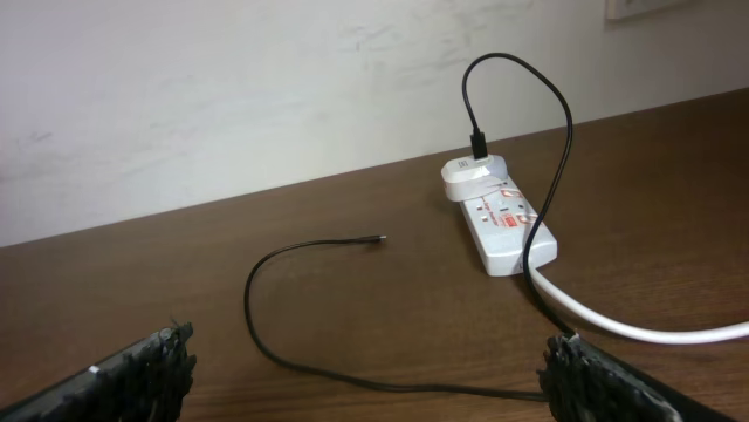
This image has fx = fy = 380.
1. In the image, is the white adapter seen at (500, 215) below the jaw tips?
No.
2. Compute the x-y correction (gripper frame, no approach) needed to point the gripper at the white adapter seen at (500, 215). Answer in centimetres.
Go 13 centimetres right and 9 centimetres down.
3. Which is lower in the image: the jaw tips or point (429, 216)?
In the image, the jaw tips appear lower than point (429, 216).
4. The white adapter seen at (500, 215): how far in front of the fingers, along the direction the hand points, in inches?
Around 11 inches to go.
